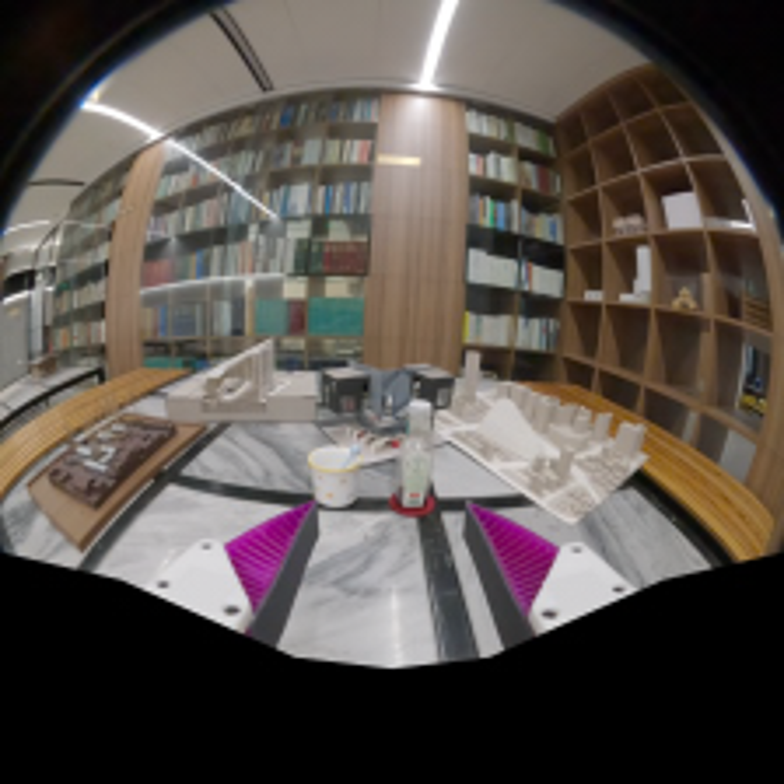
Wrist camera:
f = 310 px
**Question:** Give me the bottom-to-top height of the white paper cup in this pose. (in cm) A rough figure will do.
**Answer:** 9

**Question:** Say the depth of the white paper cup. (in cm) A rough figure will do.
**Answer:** 53

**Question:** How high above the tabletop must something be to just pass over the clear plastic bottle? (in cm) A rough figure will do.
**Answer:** 20

